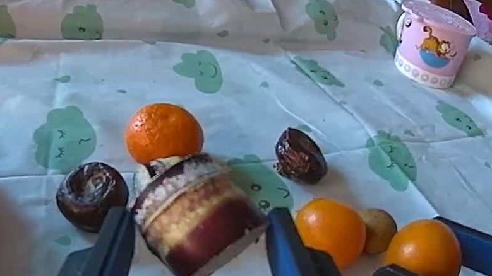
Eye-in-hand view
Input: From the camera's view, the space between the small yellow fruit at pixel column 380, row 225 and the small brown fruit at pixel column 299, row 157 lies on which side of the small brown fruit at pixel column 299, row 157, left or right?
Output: Right
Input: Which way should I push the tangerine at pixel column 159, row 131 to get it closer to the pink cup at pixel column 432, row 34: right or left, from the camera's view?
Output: Right
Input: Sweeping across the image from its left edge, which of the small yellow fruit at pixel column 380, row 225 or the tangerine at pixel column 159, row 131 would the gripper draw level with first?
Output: The tangerine
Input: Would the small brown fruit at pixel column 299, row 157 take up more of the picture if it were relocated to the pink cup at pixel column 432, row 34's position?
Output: No
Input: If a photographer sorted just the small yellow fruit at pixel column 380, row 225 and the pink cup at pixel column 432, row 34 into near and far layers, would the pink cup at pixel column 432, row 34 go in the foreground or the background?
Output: The background
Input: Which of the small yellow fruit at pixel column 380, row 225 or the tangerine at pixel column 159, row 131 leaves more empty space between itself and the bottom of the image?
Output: The tangerine
